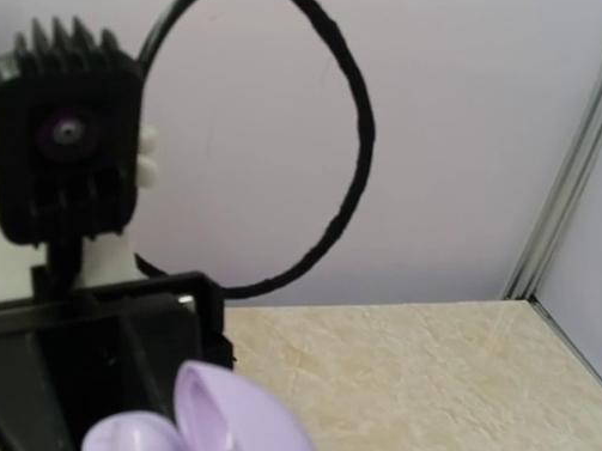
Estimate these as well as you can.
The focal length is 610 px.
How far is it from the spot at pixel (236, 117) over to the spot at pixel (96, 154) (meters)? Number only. 0.533
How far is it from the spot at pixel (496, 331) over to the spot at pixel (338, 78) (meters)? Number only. 0.406
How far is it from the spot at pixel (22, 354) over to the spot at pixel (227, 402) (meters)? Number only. 0.065
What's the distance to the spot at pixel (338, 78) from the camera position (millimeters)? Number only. 669
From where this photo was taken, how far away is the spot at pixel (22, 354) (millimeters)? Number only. 138
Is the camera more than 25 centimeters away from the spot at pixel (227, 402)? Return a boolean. False
